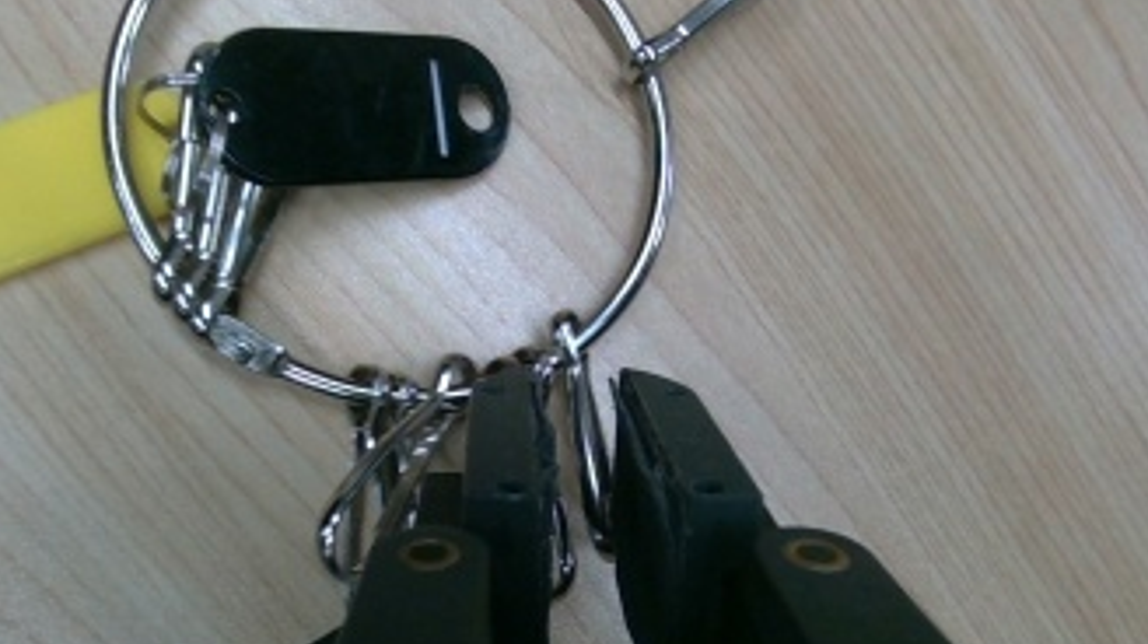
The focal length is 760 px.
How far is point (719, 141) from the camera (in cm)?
13.1
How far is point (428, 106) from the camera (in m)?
0.118
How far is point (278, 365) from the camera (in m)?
0.117
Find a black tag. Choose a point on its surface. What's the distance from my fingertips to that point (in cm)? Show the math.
Where the fingertips would meet: at (569, 428), depth: about 11.2 cm
Black tag: at (355, 103), depth: about 11.4 cm
Forward = object depth - fingertip depth = 11.4 - 11.2 = 0.2 cm
Right of the fingertips: about -3.2 cm
Down from the fingertips: about -4.9 cm
Total distance = sqrt(forward^2 + right^2 + down^2) = sqrt(0.2^2 + (-3.2)^2 + (-4.9)^2) = 5.9 cm
